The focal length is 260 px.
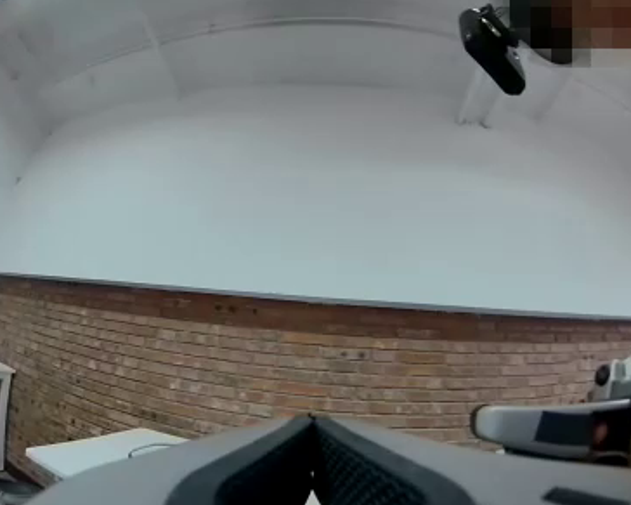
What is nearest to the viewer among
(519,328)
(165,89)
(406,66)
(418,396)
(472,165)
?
(418,396)

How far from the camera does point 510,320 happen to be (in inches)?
47.45

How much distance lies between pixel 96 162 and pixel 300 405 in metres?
2.29

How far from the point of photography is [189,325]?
1230mm

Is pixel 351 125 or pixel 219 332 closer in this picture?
pixel 219 332

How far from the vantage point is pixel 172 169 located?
1.56m

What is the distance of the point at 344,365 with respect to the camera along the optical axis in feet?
3.71

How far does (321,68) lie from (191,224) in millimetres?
1569

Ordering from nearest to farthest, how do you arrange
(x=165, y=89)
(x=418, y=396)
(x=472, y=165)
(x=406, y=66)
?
(x=418, y=396) → (x=472, y=165) → (x=406, y=66) → (x=165, y=89)

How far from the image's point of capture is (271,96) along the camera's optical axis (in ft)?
6.20

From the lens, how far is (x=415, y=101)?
184.6 centimetres

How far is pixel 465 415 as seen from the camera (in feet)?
3.27

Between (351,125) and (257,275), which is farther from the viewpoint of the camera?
(351,125)

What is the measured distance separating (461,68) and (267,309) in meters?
2.23

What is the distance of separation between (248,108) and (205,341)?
5.406 feet

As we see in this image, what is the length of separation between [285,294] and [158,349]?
29.39 inches

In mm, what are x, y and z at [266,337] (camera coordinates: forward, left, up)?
(1200, 240, -409)

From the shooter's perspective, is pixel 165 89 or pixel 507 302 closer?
pixel 507 302

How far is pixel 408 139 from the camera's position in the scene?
5.369 feet

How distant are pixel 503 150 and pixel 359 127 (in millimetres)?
1054

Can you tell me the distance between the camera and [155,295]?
4.297 feet

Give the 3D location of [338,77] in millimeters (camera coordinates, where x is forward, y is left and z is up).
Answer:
(1923, -189, 1403)

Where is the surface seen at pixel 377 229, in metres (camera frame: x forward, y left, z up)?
(1.310, -0.311, 0.117)
